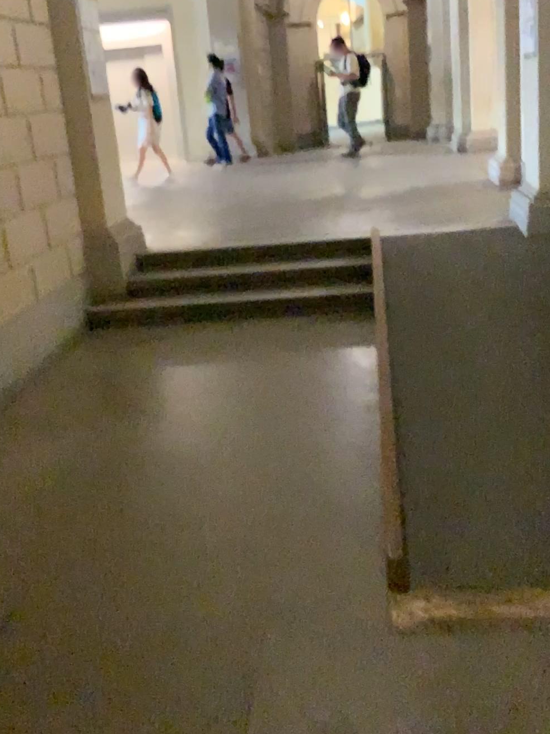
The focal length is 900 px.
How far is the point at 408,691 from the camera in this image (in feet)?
7.55

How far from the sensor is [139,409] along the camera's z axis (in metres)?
4.57

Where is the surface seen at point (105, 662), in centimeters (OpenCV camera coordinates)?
(-47, 82, 255)

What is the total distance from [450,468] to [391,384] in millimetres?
747

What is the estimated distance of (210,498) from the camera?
3.50 metres

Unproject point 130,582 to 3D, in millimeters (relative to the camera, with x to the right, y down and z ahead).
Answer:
(-468, 698, 2954)

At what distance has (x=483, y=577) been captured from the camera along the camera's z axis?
272cm

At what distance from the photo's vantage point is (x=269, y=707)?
2293 mm

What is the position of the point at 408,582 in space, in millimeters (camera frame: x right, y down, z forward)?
(403, 650, 2740)

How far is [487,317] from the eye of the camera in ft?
15.6

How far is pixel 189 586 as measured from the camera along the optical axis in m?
2.89

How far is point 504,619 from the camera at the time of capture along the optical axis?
2531 mm

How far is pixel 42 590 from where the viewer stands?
296 centimetres
